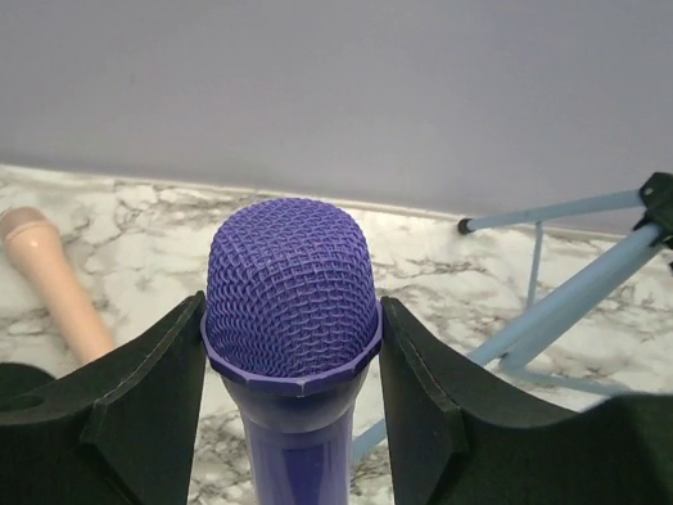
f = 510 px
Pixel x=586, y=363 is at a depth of 22.3 inches.
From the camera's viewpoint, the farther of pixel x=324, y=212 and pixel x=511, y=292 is pixel x=511, y=292.
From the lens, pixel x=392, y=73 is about 19.7 inches away.
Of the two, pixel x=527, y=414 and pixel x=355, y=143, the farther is pixel x=355, y=143.
